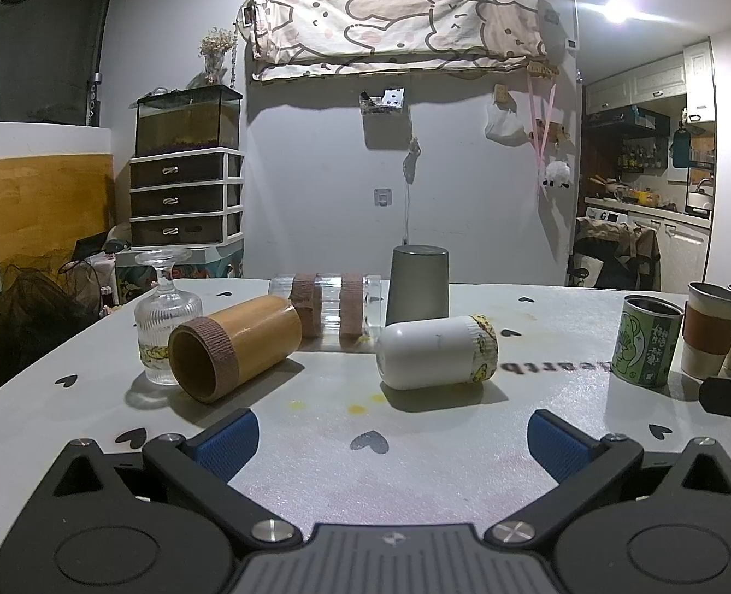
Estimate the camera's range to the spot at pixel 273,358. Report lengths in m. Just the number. 0.377
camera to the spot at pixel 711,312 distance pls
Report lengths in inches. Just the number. 12.8
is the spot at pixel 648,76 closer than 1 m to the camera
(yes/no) no
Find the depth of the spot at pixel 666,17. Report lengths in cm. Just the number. 126.6
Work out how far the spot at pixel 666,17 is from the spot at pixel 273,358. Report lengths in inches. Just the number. 92.2
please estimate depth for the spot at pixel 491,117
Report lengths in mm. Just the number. 1170
